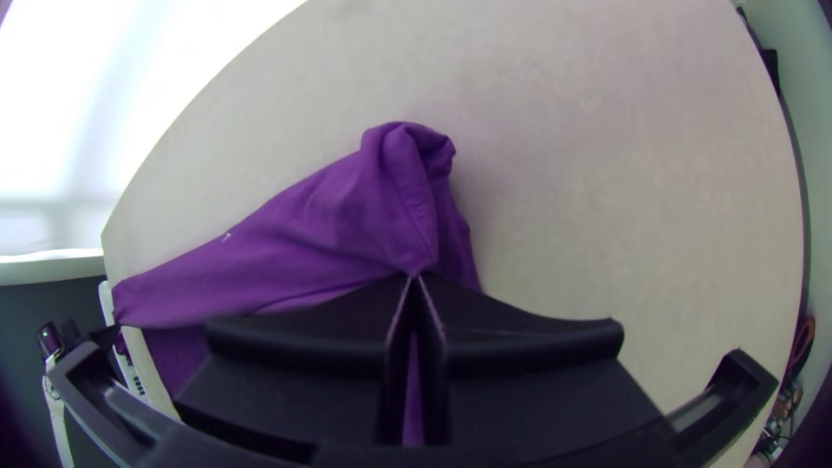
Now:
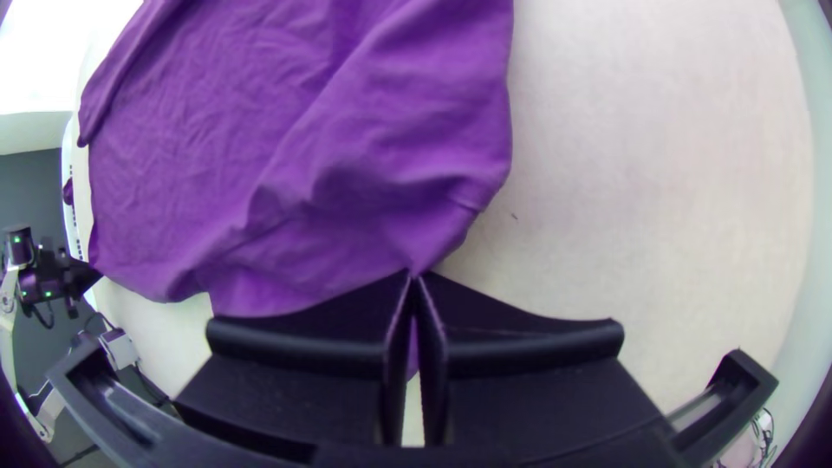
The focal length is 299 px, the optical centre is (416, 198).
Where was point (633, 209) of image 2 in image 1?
out of view
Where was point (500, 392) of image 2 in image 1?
on the gripper
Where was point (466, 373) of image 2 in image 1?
on the gripper
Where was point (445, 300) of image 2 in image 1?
on the gripper
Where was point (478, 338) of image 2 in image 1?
on the gripper
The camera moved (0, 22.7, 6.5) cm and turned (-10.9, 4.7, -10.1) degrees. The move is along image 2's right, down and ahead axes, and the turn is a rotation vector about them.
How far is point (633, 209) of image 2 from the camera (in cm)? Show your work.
In image 1: out of view, so can't triangulate
Estimated depth: about 11.4 cm
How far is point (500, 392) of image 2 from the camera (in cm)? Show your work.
In image 1: it moves with the camera, so can't triangulate
Estimated depth: about 3.6 cm
